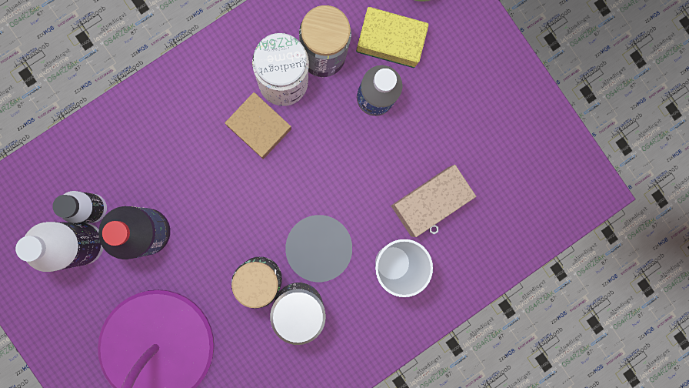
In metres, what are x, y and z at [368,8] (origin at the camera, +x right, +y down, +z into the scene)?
(0.036, -0.273, 0.983)

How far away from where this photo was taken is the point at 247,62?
1.008 m

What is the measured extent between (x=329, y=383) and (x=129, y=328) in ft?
0.994

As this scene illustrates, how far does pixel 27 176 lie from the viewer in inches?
38.59

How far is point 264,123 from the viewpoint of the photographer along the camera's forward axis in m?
0.972

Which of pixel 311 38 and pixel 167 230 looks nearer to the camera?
pixel 311 38

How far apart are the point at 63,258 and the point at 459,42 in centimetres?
64.6

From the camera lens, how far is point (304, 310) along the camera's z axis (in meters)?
0.888

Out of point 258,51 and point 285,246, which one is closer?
point 258,51

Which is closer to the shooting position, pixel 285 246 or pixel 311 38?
pixel 311 38

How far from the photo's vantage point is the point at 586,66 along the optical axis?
6.555 ft

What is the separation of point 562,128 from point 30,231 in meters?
0.773

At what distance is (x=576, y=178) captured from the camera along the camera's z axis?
1.032m

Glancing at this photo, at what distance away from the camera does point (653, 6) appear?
2020mm

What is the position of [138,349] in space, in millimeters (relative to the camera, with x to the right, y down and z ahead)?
(-297, 224, 962)

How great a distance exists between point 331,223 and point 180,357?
0.292 meters

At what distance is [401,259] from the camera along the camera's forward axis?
1.005 meters

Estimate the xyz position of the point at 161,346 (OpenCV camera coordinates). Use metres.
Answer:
(-0.265, 0.221, 0.964)

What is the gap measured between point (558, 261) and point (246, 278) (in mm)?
1324

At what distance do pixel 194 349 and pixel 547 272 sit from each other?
128.9 centimetres

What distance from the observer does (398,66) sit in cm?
102.2
